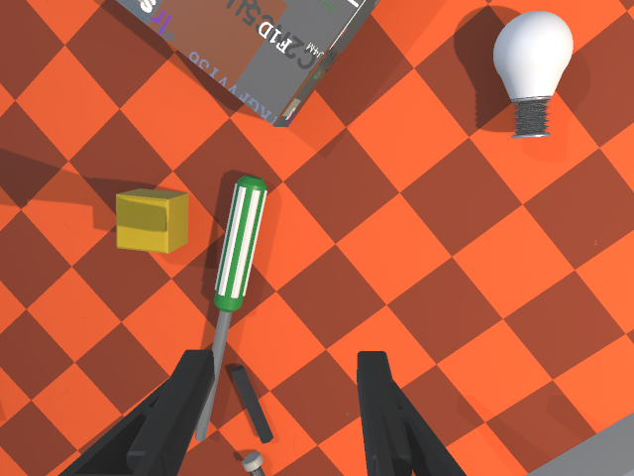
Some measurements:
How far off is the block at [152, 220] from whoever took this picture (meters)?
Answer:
0.243 m
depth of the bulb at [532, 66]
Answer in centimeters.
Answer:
20.4 cm
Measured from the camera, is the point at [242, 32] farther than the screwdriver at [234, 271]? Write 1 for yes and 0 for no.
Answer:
0
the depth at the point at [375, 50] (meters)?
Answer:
0.238 m
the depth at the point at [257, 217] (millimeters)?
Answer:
252 mm
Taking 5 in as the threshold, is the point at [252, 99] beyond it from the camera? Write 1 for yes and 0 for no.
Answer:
1
